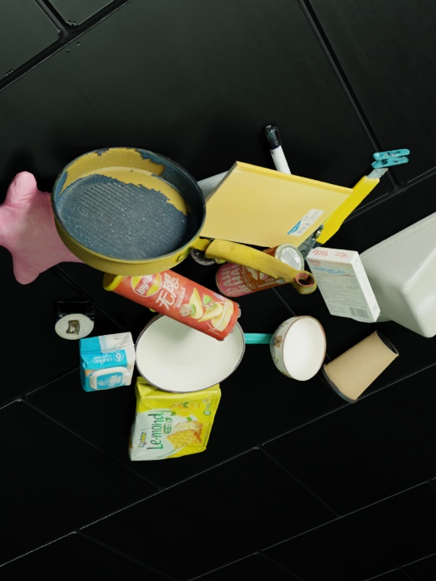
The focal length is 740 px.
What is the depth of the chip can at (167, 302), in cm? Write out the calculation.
Edges: (105, 273), (232, 330)
Actual size across the line of sight ≈ 21.6 cm
Apparent size = sqrt((232 - 105)^2 + (330 - 273)^2) = 139 px
Depth = focal length * actual size / apparent size = 740 * 21.6 / 139 = 115.0 cm
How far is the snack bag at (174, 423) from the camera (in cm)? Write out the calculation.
Edges: (134, 419), (214, 418)
Actual size across the line of sight ≈ 15.4 cm
Apparent size = sqrt((214 - 134)^2 + (419 - 418)^2) = 80 px
Depth = focal length * actual size / apparent size = 740 * 15.4 / 80 = 142.4 cm
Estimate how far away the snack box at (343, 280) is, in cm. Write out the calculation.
Edges: (328, 248), (358, 321)
Actual size across the line of sight ≈ 13.0 cm
Apparent size = sqrt((358 - 328)^2 + (321 - 248)^2) = 79 px
Depth = focal length * actual size / apparent size = 740 * 13.0 / 79 = 121.8 cm
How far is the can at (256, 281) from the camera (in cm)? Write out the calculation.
Edges: (216, 286), (303, 257)
Actual size across the line of sight ≈ 13.9 cm
Apparent size = sqrt((303 - 216)^2 + (286 - 257)^2) = 92 px
Depth = focal length * actual size / apparent size = 740 * 13.9 / 92 = 111.8 cm
